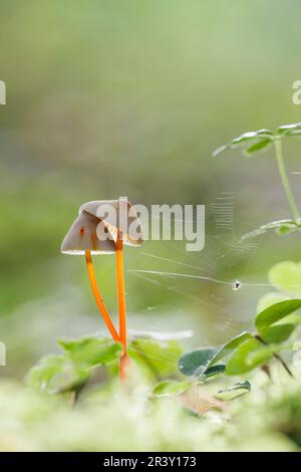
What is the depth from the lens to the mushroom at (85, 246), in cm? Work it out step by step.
Edge pixels: (86, 203), (119, 342)
Actual size across the view: about 3.8 cm
Size in pixels = sqrt((119 - 86)^2 + (342 - 203)^2) = 143 px
Focal length: about 2960 px
Depth = focal length * actual size / size in pixels = 2960 * 3.8 / 143 = 78.7 cm
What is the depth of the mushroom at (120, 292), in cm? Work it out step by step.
Edge pixels: (119, 227), (123, 380)
Actual size across the view: about 4.1 cm
Size in pixels = sqrt((123 - 119)^2 + (380 - 227)^2) = 153 px
Depth = focal length * actual size / size in pixels = 2960 * 4.1 / 153 = 79.3 cm
